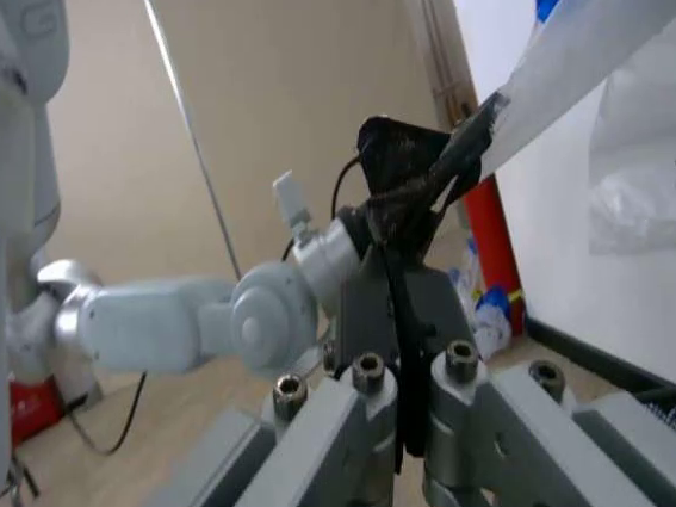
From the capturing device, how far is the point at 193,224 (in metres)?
2.34

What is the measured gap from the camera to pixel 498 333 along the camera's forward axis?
3.289 ft

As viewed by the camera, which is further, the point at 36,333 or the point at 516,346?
the point at 516,346

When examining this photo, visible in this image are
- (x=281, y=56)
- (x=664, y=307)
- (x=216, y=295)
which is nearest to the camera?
(x=216, y=295)

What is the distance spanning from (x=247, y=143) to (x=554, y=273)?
1773 mm

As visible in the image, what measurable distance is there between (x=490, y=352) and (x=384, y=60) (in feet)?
5.09

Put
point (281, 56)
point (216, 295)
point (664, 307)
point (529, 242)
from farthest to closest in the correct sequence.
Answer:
point (281, 56) > point (529, 242) > point (664, 307) > point (216, 295)

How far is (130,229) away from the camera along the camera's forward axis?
2350 mm

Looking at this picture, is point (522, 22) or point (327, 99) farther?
point (327, 99)

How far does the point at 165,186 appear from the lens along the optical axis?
229.9 centimetres

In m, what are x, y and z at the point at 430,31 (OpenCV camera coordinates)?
(0.535, -0.953, 2.218)

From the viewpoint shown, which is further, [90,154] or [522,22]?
[90,154]

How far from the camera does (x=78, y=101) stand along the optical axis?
222.1 cm

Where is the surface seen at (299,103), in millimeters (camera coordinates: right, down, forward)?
(-214, -635, 2202)

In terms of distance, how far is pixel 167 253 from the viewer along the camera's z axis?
237.5cm

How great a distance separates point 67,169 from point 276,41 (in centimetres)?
135.9

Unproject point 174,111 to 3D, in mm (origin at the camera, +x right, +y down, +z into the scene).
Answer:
(-929, -605, 2225)

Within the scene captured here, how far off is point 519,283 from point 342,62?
1.50m

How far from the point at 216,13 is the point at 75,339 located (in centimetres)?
197.2

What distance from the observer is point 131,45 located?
2167 mm

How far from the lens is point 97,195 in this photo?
2313mm

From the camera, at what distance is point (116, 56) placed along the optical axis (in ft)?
7.15

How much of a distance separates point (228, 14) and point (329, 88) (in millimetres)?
620
